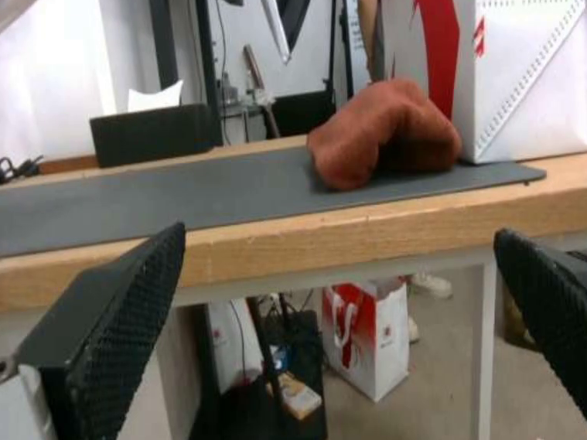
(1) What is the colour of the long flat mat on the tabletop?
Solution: The mat is dark grey.
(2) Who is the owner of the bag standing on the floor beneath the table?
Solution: The photo does not show who owns the bag, so I cannot tell.
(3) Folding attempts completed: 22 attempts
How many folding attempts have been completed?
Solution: A total of 22 folding attempts have been completed.
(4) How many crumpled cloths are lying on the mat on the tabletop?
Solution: There is one crumpled cloth on the mat.
(5) Tell me: the small red-and-white bag near (363, 335) or the towel near (383, 141), which is nearer the camera?
Solution: Of the small red-and-white bag near (363, 335) and the towel near (383, 141), the camera is closer to the towel.
